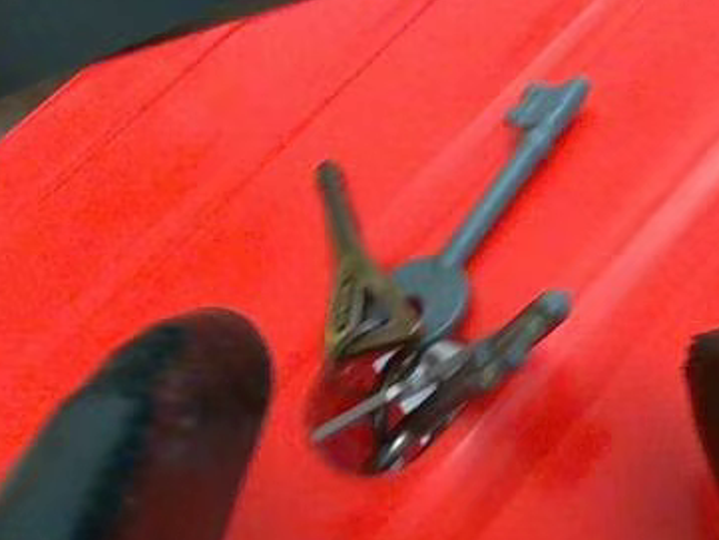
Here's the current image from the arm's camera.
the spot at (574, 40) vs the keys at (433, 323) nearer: the keys at (433, 323)
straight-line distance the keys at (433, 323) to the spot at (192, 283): 0.063 m
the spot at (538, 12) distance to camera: 0.188 m
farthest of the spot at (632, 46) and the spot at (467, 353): the spot at (632, 46)
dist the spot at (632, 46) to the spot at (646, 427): 0.092 m
